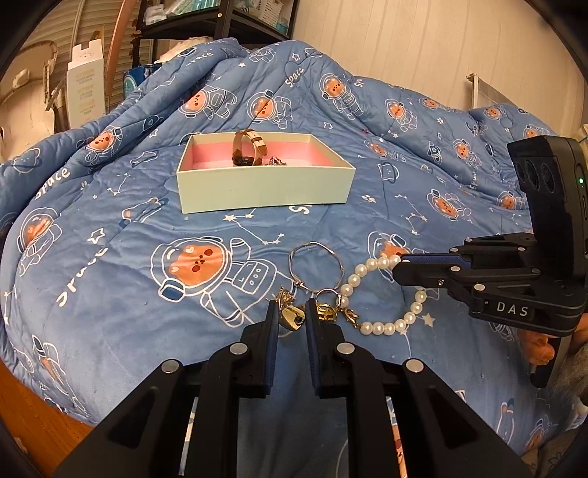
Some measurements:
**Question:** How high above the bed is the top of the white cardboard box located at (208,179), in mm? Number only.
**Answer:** 49

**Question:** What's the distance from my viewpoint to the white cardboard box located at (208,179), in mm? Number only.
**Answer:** 204

